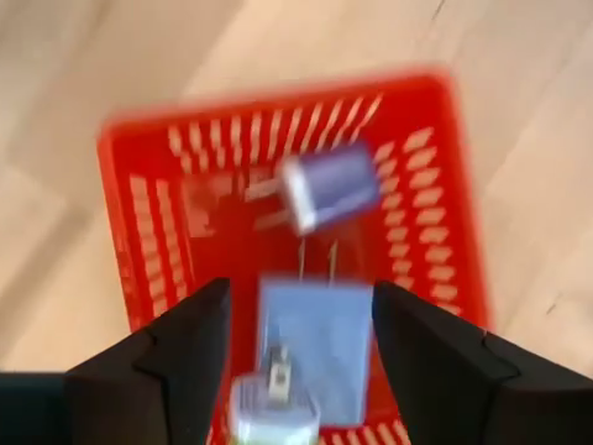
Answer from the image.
Question: The point at 148,317 and the point at 69,334: how much farther off is the second one? Answer in meters. Round it. Just the number.
Answer: 0.05

Question: What is the true 3D distance from the point at 69,334 to the point at 260,263? Answer in meters. Round it. Just the number.
Answer: 0.09

Question: Which of the point at 536,230 and the point at 189,176 is the camera farther from?
Answer: point at 536,230

Question: What's the camera depth reading for the point at 283,218? Answer in meters. Round it. Just the number.
Answer: 0.18

Question: Depth estimate for the point at 260,263, please. Answer in meters. Round it. Just the number.
Answer: 0.18

Question: For this image, determine the depth of the point at 267,192. Answer in meters. Round it. Just the number.
Answer: 0.18

